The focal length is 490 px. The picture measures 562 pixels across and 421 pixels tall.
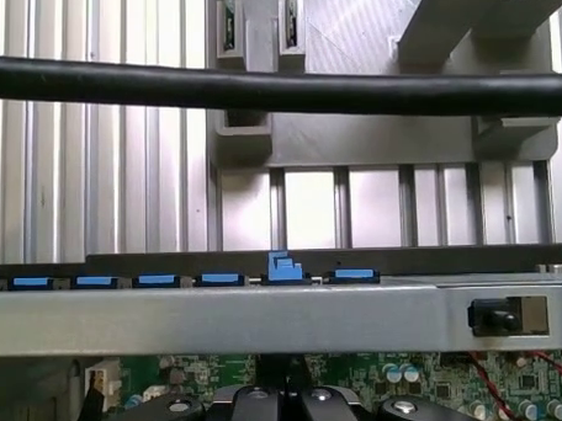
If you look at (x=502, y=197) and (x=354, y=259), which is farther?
(x=502, y=197)

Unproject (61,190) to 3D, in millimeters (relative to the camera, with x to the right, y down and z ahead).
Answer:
(-141, -13, 301)

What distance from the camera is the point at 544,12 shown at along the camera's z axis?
0.28 metres

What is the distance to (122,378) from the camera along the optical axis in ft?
0.88

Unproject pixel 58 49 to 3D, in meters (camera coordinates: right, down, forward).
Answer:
(-0.146, -0.106, 0.312)

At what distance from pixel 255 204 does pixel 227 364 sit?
0.10m

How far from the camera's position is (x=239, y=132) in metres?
0.26

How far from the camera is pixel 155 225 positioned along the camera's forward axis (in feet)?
0.98

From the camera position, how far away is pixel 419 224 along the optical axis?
0.984 ft

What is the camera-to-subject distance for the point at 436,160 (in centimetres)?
30.1

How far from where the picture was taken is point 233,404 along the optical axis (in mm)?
111

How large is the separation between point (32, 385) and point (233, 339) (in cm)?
14.2

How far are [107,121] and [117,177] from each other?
0.04m

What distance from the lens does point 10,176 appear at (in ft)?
0.99

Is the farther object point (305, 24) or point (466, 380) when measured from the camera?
point (305, 24)

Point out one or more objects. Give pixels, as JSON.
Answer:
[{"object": "thick black cable", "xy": [243, 86]}]
